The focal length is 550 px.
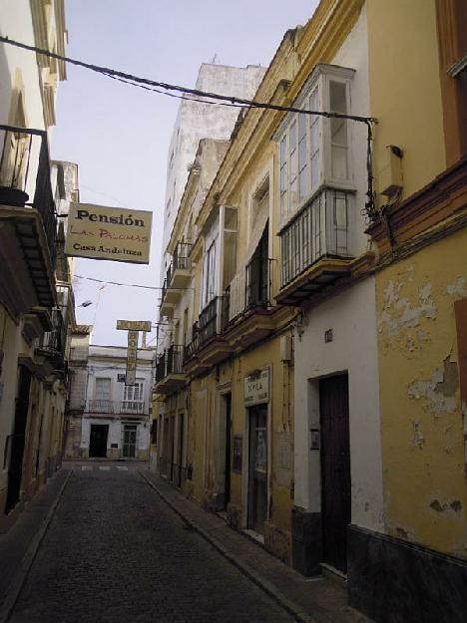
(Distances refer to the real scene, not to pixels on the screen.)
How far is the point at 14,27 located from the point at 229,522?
8240 millimetres

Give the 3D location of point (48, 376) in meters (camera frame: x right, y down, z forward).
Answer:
(-4.90, 1.72, 14.61)

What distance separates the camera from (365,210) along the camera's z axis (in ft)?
19.3

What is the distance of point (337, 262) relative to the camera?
231 inches

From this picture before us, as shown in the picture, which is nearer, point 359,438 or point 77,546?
point 359,438

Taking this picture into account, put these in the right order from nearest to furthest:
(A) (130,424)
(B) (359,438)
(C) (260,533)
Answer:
(B) (359,438)
(C) (260,533)
(A) (130,424)

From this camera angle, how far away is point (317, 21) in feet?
24.5

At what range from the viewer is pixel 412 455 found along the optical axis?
4684 mm

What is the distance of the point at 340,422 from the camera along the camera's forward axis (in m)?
6.43

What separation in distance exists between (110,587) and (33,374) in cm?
633

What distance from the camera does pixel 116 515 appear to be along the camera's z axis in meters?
11.1

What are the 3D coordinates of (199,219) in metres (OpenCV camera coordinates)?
(-0.96, -2.55, 15.34)

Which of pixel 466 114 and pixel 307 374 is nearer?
pixel 466 114

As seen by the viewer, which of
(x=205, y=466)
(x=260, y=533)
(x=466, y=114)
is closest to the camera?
(x=466, y=114)

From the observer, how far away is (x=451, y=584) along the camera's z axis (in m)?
3.98

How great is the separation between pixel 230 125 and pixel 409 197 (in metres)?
22.4

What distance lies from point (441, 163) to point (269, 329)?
429cm

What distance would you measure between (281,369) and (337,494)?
7.31 feet

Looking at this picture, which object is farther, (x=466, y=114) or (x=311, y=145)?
(x=311, y=145)

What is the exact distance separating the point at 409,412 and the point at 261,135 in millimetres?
6399

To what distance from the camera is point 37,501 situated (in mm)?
12898

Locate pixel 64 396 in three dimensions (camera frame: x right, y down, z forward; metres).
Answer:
(-8.03, 4.03, 26.20)

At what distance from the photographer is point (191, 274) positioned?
1688cm
